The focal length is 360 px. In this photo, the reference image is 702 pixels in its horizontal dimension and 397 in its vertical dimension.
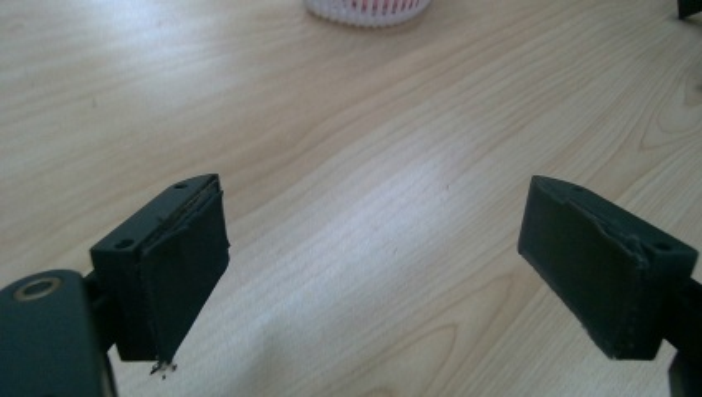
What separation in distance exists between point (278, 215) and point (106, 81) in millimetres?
136

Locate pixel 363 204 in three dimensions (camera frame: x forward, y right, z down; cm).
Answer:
(18.4, 0.6, 0.3)

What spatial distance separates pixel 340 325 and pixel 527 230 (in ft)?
0.290

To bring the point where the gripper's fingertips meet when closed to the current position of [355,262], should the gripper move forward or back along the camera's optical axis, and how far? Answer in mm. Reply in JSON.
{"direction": "forward", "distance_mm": 56}

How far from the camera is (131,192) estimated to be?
0.173m

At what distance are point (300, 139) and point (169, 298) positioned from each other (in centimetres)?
14.0

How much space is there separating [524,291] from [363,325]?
79 millimetres

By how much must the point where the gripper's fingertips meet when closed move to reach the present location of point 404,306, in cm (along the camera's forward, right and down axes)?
(4.8, 1.4, 4.6)

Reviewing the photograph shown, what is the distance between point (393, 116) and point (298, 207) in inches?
3.35

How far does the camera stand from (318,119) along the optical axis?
0.211m

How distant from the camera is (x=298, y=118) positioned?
0.210 m

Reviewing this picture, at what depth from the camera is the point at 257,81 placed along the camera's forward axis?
0.222 m

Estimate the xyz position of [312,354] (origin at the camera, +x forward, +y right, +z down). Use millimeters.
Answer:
(145, -16, 63)

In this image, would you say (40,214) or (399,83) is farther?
(399,83)

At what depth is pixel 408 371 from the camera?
0.146 meters

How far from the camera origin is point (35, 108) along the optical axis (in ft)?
0.633

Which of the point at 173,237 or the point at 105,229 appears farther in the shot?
the point at 105,229

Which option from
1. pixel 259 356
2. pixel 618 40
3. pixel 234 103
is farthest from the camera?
pixel 618 40

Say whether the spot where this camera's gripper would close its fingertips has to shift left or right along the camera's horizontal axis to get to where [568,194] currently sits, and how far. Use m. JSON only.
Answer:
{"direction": "right", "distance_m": 0.041}

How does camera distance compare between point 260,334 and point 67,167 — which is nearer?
point 260,334

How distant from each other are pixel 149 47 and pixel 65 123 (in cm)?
7.2

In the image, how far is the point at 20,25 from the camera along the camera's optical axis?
225 mm

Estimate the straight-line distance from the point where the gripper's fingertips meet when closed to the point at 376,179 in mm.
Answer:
83

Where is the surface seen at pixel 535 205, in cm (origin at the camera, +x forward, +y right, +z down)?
(9.2, 4.8, 0.2)

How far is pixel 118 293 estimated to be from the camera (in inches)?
2.59

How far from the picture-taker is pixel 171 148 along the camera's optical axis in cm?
18.9

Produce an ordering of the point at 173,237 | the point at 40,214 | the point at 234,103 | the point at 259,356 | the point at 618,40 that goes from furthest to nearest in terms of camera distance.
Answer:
the point at 618,40, the point at 234,103, the point at 40,214, the point at 259,356, the point at 173,237
